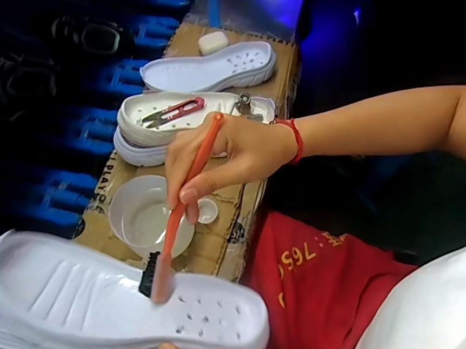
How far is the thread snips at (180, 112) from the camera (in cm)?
49.2
